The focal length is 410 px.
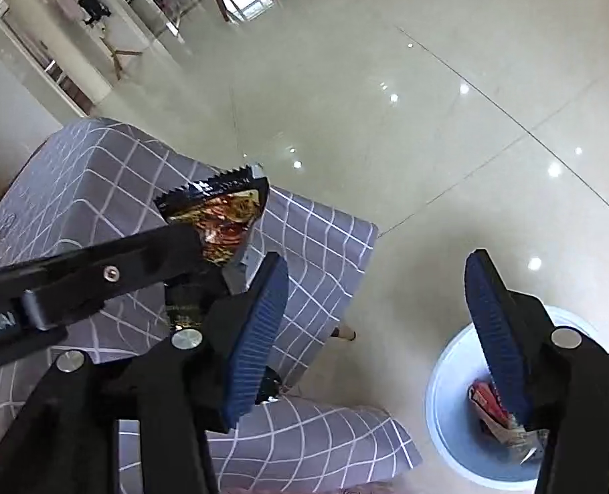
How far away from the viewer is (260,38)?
2.309 meters

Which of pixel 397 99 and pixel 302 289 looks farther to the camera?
pixel 397 99

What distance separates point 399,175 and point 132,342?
0.974 m

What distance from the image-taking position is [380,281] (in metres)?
1.004

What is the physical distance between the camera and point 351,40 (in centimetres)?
168.1

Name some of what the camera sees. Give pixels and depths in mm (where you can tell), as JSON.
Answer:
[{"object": "floor", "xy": [507, 145], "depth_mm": 957}, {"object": "tabletop", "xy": [106, 172]}]

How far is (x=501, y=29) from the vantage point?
117.4 cm

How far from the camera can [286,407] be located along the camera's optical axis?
36.3 centimetres

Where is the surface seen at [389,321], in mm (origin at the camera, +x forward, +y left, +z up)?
(937, -189, -175)

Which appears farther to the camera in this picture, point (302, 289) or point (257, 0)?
point (257, 0)

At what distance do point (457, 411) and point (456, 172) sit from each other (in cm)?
67.1

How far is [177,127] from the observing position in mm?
2271

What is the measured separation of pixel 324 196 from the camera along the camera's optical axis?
126.9 cm

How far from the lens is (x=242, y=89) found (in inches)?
79.38

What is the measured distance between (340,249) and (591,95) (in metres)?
0.860

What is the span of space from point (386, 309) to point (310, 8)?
1971 millimetres

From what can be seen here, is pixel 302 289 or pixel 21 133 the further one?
pixel 21 133

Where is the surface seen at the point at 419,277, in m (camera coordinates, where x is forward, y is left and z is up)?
(0.944, -0.264, -0.076)
